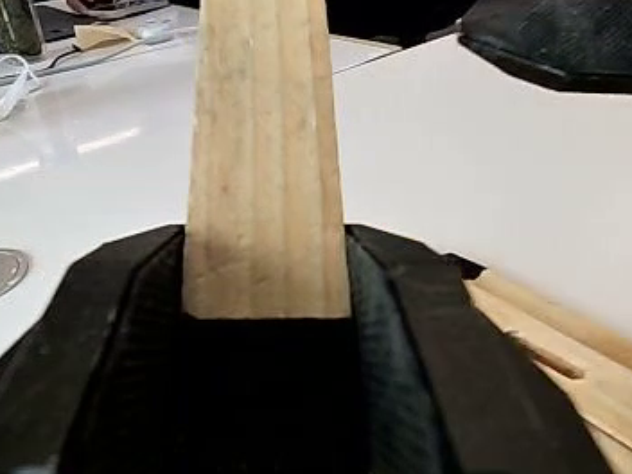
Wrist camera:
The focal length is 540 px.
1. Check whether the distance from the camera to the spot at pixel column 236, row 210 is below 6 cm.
No.
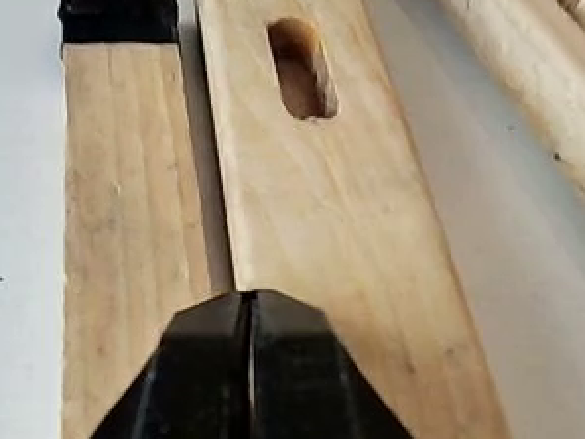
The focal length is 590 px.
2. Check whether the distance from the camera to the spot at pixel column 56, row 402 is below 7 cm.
No.
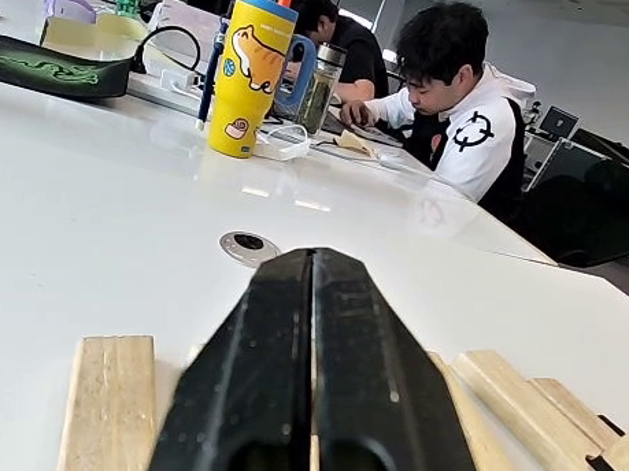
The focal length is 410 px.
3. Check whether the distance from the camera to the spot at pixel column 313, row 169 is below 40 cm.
No.
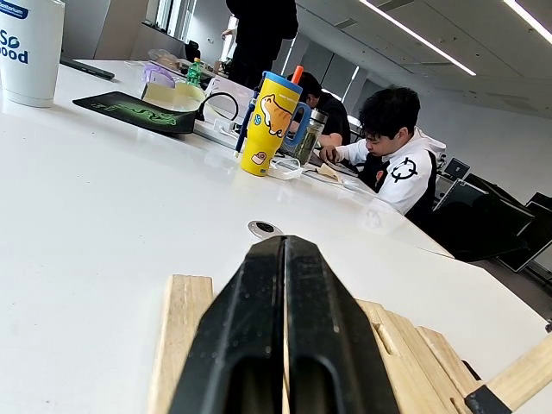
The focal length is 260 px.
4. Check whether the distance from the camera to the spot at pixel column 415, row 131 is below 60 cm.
No.
